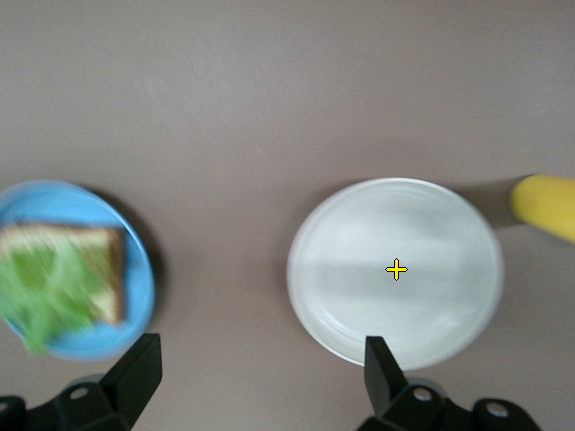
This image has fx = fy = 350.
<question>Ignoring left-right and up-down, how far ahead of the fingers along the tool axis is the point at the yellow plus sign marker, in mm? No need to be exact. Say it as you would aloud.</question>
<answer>one hundred eighty-five millimetres</answer>
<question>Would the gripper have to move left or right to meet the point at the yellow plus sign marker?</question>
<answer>right</answer>
